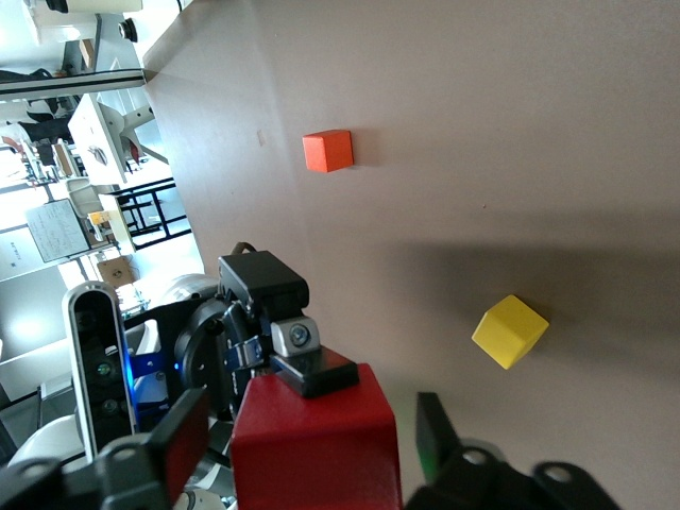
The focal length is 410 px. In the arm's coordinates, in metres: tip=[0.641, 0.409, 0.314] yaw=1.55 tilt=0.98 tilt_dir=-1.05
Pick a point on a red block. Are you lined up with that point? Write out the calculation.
Red block: pixel (310, 454)
Going straight down, the gripper lands at: (631, 199)
Gap right in the picture ≈ 0.032 m (measured in the arm's xy plane; from this camera angle, the point appears left of the landing spot)
Gap up in the picture ≈ 0.030 m (measured in the arm's xy plane; from this camera angle, the point appears below the landing spot)
Picture right, in the arm's axes = (cos(yaw), sin(yaw)) = (cos(1.55), sin(1.55)) = (0.021, 1.000)
Picture up, in the arm's axes = (-sin(yaw), cos(yaw)) = (-1.000, 0.021)
Move = gap right × picture right + gap up × picture up = 0.032 × (0.021, 1.000) + 0.030 × (-1.000, 0.021) = (-0.029, 0.033) m
Target = tip + move = (0.641, 0.409) + (-0.029, 0.033) = (0.612, 0.442) m
Length of the move = √((-0.029)² + 0.033²) = 0.044 m
Lined up (within 0.02 m)? 0.044 ≥ 0.02, so no
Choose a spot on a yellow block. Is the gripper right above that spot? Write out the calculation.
Yellow block: pixel (508, 329)
Going straight down, the gripper lands at: (631, 199)
Gap right in the picture ≈ -0.049 m
Gap up in the picture ≈ -0.151 m
Picture right, in the arm's axes = (cos(yaw), sin(yaw)) = (cos(1.55), sin(1.55)) = (0.021, 1.000)
Picture up, in the arm's axes = (-sin(yaw), cos(yaw)) = (-1.000, 0.021)
Move = gap right × picture right + gap up × picture up = -0.049 × (0.021, 1.000) + (-0.151) × (-1.000, 0.021) = (0.150, -0.052) m
Target = tip + move = (0.641, 0.409) + (0.150, -0.052) = (0.791, 0.357) m
Length of the move = √(0.150² + (-0.052)²) = 0.159 m
Lined up (within 0.02 m)? 0.159 ≥ 0.02, so no
